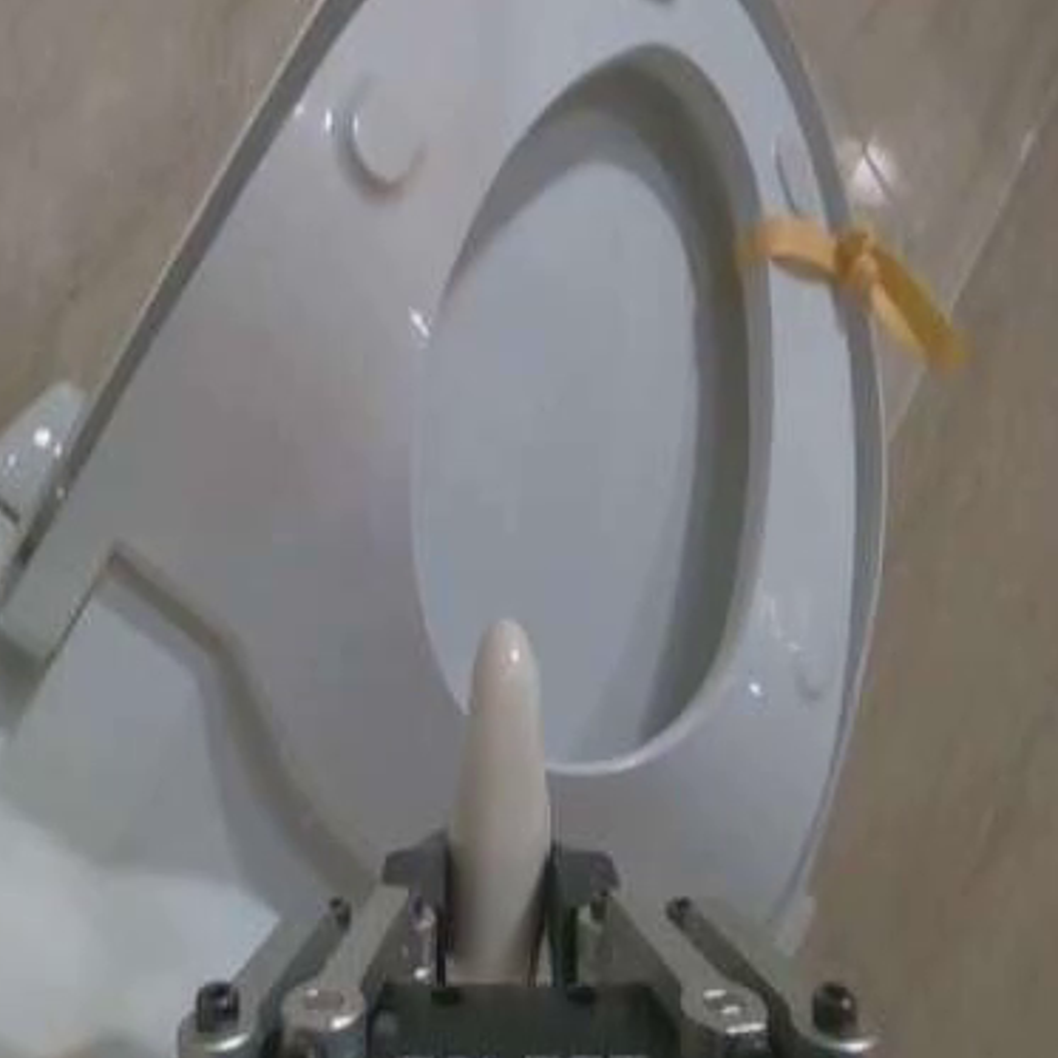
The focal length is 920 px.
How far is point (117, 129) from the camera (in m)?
0.611
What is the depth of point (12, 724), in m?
0.370
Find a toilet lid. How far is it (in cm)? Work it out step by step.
Position in the image: (458, 372)
Edges: (340, 831), (783, 35)
Apparent size = sqrt((783 - 340)^2 + (831 - 35)^2) = 911 px
Real size: about 46.2 cm
Distance from the camera = focal length * real size / apparent size = 920 * 46.2 / 911 = 46.7 cm
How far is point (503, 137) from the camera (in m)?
0.405
